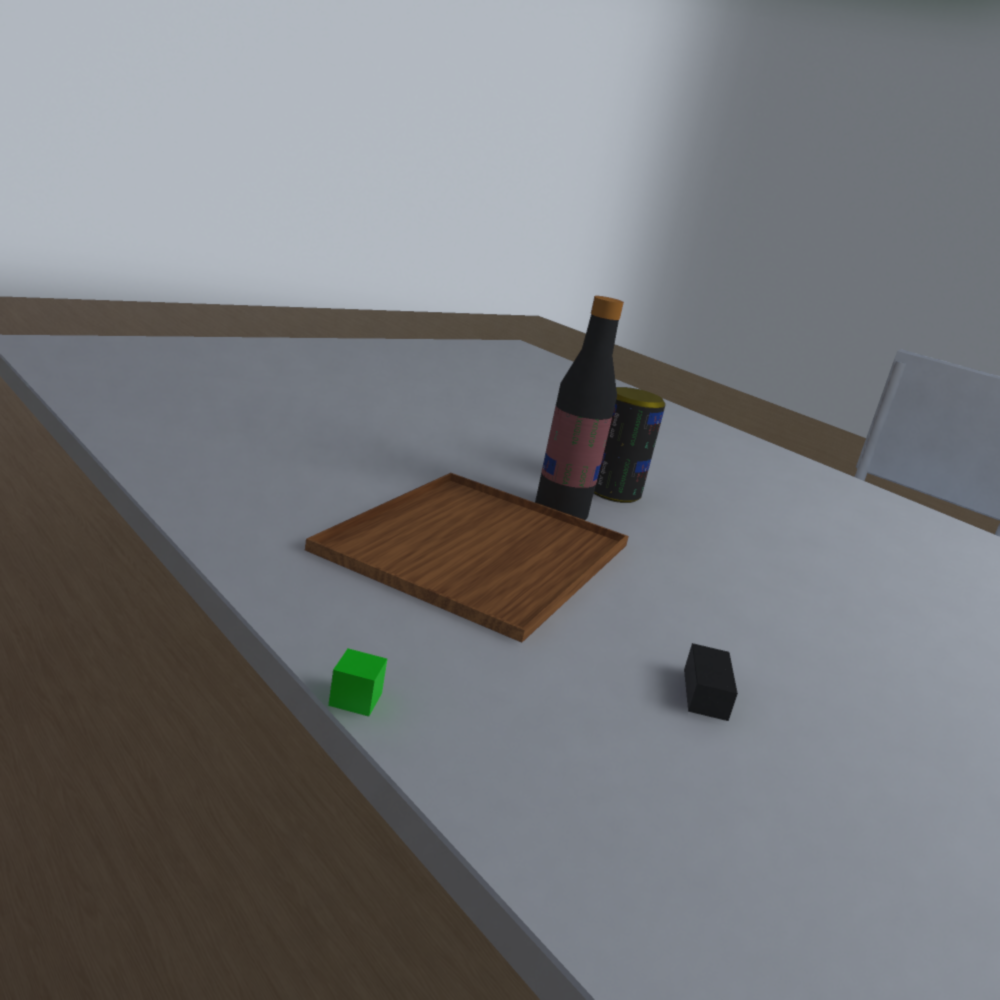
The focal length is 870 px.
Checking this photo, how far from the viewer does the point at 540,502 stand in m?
0.929

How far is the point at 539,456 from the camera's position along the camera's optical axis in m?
1.108

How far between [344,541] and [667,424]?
74.0 cm

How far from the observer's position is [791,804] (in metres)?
0.551

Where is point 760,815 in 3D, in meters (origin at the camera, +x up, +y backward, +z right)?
(-0.194, -0.536, 0.161)

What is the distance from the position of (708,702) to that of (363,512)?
366 millimetres

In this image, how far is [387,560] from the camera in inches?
29.75

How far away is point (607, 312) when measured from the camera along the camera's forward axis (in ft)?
2.803

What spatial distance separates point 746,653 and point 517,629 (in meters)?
0.201

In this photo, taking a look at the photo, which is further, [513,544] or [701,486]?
[701,486]

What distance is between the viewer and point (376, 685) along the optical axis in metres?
0.555

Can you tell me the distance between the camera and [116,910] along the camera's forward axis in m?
1.300

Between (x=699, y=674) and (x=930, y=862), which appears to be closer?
(x=930, y=862)

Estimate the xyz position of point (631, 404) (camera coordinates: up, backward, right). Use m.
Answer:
(0.105, -0.959, 0.145)

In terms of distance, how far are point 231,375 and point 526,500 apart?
50.6cm

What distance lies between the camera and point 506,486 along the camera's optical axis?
0.986 meters

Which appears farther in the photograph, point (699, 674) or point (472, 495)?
point (472, 495)

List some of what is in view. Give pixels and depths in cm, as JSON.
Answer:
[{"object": "tray", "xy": [473, 552], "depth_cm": 80.2}, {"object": "block", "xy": [710, 682], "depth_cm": 62.2}]
